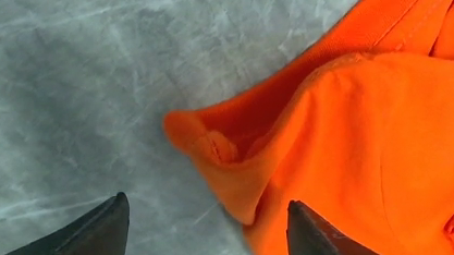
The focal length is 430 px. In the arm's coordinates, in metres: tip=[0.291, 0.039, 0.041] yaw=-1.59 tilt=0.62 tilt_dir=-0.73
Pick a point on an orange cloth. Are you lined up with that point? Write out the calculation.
Orange cloth: at (427, 141)
Going straight down, the gripper lands at: (176, 170)
Error right in the image ≈ 0.109 m
Error up in the image ≈ 0.006 m
Image right, in the arm's axes = (cos(yaw), sin(yaw)) = (cos(-1.59), sin(-1.59)) = (-0.019, -1.000)
Image up, in the arm's axes = (-sin(yaw), cos(yaw)) = (1.000, -0.019)
Move = error right × image right + error up × image up = 0.109 × (-0.019, -1.000) + 0.006 × (1.000, -0.019) = (0.004, -0.109) m
Goal = tip + move = (0.291, 0.039) + (0.004, -0.109) = (0.295, -0.070) m
Length of the move = √(0.004² + (-0.109)²) = 0.109 m
Lined up (within 0.02 m)? 0.109 ≥ 0.02, so no
